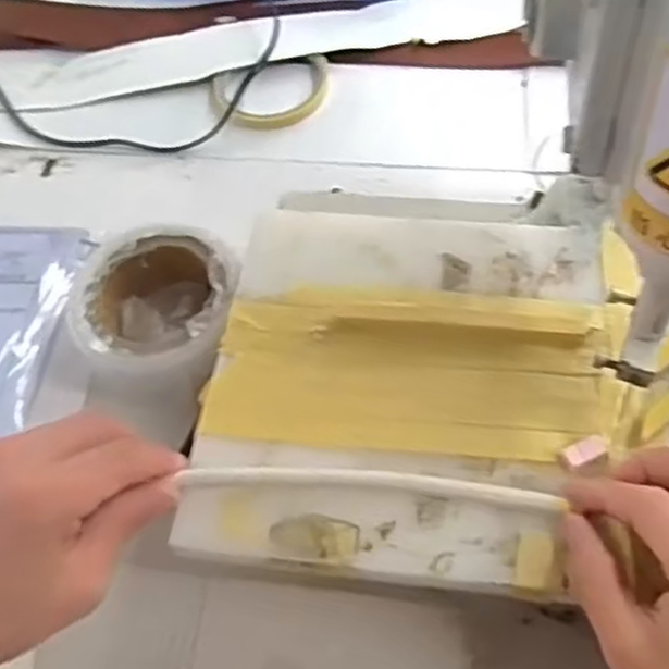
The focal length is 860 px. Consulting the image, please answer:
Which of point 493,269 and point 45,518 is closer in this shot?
point 45,518

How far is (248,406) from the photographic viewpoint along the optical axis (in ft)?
1.504

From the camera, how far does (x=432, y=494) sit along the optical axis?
42.4 cm

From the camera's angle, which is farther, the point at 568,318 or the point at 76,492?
the point at 568,318

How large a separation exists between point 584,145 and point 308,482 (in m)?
0.220

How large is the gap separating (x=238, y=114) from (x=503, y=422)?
311 millimetres

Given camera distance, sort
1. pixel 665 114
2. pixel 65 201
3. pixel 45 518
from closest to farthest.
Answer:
pixel 665 114 → pixel 45 518 → pixel 65 201

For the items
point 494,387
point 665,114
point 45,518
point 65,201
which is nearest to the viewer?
point 665,114

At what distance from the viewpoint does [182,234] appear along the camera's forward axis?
531 millimetres

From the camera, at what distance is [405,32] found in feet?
2.115

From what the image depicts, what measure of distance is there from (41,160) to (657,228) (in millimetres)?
477

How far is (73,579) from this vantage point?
0.389 m

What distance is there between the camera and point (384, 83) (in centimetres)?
63.7

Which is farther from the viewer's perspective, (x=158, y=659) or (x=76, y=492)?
(x=158, y=659)

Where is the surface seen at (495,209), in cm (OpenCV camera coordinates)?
(10.8, -8.4, 56.1)

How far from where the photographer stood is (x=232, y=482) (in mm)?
435

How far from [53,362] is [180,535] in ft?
0.567

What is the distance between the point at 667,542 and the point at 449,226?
0.216 metres

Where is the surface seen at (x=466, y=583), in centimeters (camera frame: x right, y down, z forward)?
(6.0, 10.9, 40.6)

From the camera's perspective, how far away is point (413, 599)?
0.463 m

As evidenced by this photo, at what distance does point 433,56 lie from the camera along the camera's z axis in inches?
25.19

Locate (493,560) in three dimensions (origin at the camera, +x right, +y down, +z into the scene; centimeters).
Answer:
(7.3, 10.0, 40.7)

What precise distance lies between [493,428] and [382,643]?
11.9 centimetres
